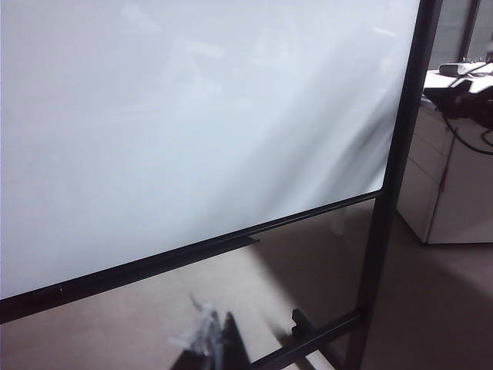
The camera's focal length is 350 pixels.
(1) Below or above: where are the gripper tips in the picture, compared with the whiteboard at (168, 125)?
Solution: below
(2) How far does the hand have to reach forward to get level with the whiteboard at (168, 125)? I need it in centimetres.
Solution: 34.5 centimetres
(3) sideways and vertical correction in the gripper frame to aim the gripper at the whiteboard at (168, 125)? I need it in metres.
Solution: left by 0.098 metres; down by 0.063 metres
